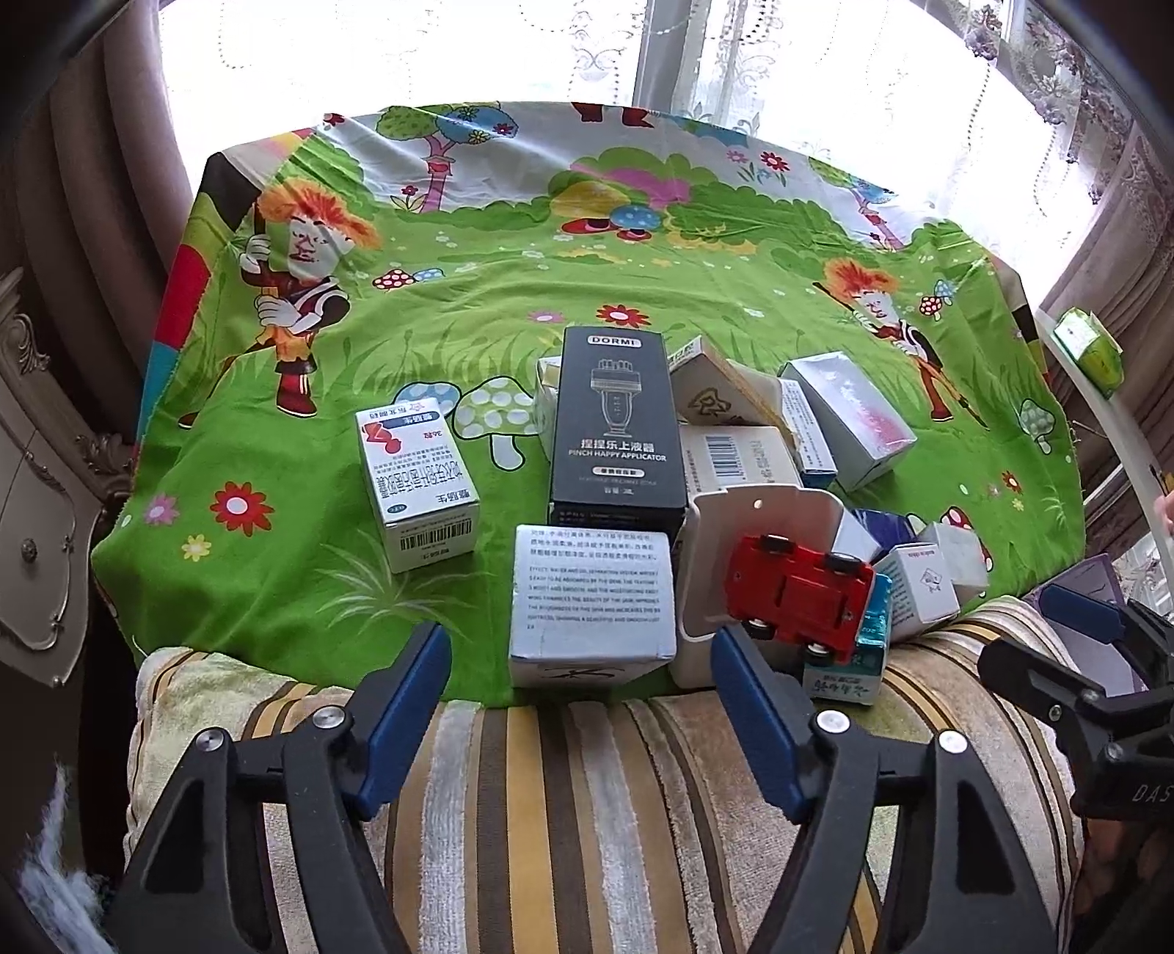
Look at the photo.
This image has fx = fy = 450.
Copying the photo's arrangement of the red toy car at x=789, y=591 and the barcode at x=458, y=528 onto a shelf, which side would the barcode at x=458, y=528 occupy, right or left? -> Left
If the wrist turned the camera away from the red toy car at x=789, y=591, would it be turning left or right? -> Left
